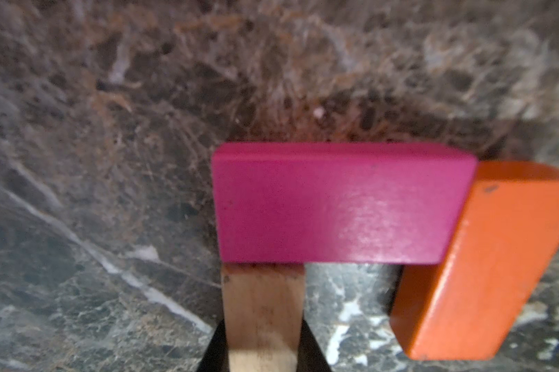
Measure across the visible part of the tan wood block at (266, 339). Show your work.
True size ≈ 2.4 cm
Edge pixels: (226, 339), (299, 339)
Apparent size = 299 − 226 = 73 px
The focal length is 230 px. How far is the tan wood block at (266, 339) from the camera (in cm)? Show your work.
Depth = focal length × true size / apparent size = 230 × 2.4 / 73 = 7.6 cm
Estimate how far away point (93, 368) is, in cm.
11.1
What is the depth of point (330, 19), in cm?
5.5
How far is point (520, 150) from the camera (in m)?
0.065
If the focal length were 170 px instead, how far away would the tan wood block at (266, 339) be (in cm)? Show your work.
Depth = focal length × true size / apparent size = 170 × 2.4 / 73 = 5.6 cm
